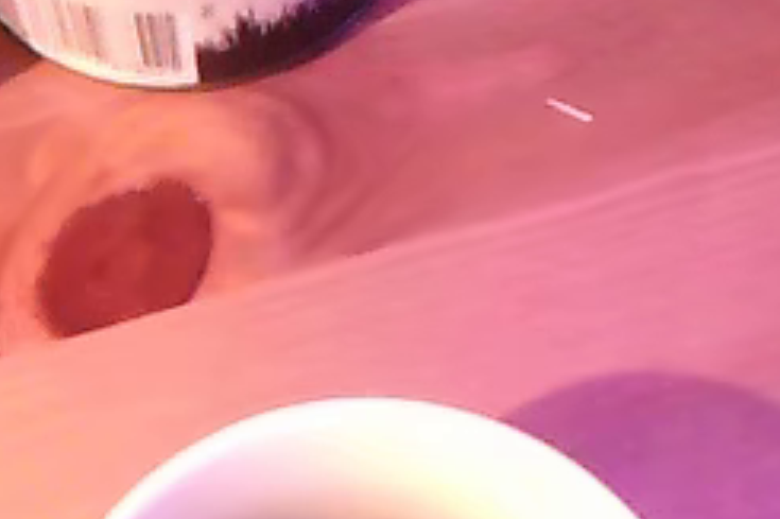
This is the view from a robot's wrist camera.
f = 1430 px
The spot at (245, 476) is 2.9in above the table.
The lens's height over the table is 10.0in.
